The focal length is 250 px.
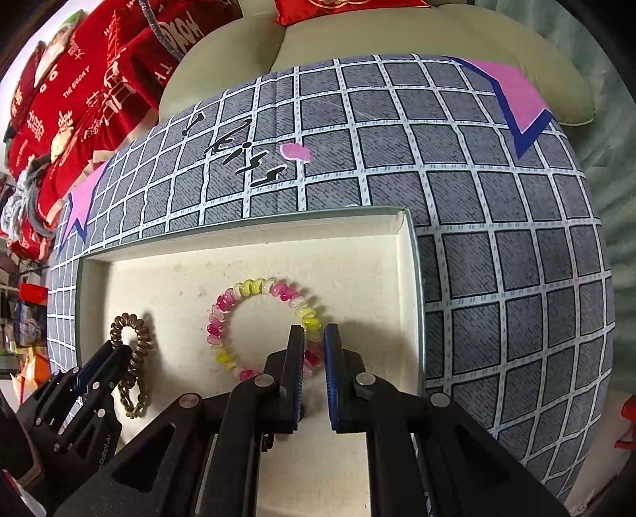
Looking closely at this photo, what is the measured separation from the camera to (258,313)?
14.0 cm

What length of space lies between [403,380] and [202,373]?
12.5cm

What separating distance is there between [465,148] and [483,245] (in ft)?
0.23

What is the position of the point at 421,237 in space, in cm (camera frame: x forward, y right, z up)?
(12.8, 6.2, 2.0)

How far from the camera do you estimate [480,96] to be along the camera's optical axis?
13.1cm

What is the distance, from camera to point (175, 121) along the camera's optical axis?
0.21 m

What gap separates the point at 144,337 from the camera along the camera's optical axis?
0.504 feet

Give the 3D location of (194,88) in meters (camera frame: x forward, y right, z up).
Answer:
(0.315, -0.215, 0.335)

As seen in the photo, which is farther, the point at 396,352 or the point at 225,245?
the point at 225,245

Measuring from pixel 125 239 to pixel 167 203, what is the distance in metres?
0.07

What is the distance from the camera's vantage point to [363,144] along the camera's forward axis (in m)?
0.14

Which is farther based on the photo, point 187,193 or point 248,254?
point 187,193

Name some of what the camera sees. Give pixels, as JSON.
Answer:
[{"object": "pink-and-yellow coil bracelet", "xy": [254, 323]}]

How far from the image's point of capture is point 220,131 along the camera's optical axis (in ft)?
0.59

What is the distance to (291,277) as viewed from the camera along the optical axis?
0.14 m

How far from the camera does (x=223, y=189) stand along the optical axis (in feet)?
0.54

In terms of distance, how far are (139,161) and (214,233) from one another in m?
0.20
